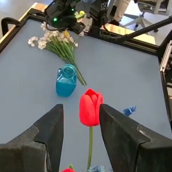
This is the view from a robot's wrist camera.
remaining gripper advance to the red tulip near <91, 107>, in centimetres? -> 8.0 centimetres
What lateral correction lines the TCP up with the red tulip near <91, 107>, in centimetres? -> right: 2.0 centimetres
